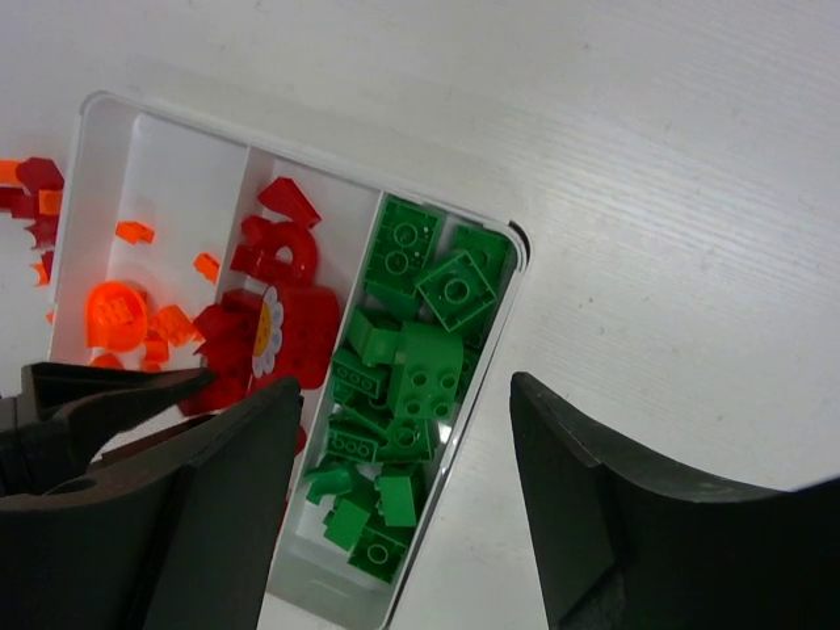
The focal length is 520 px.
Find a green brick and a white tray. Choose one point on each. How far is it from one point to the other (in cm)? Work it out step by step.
Green brick: at (453, 288), depth ~ 27.5 cm
White tray: at (167, 171), depth ~ 33.0 cm
Gap across the image ~ 19.6 cm
Depth gap = 33.0 - 27.5 = 5.5 cm
Straight-line distance = sqrt(gap across the image**2 + depth gap**2) = sqrt(19.6**2 + 5.5**2) = 20.4 cm
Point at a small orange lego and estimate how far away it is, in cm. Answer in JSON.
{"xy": [133, 232], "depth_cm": 32.5}
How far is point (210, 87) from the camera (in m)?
0.32
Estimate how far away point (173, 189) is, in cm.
33.1
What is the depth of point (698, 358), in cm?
29.5
